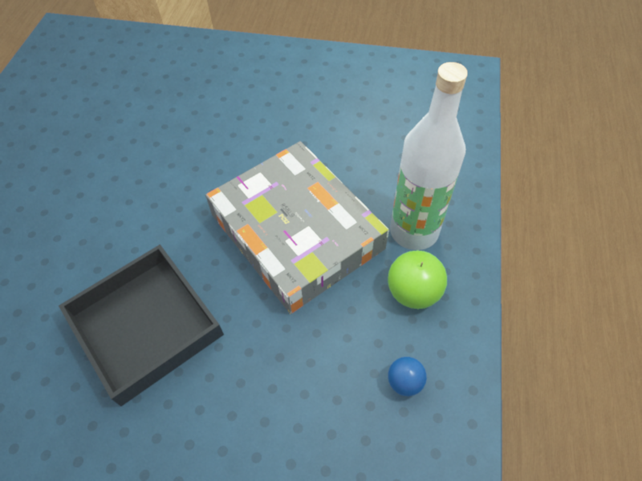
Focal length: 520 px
In this picture, how far from the camera is the tray @ [140, 324]?
A: 72cm B: 110cm
=> A
In this picture, how far from the camera is the box @ [297, 224]?
A: 74cm B: 137cm
=> A
In this picture, how far from the camera is the ball @ [407, 376]?
A: 29cm B: 63cm
=> B
In this picture, how far from the camera is the bottle @ [430, 165]?
A: 33cm B: 62cm
=> B
In this picture, how far from the camera is point [140, 293]?
A: 42cm B: 75cm
=> B
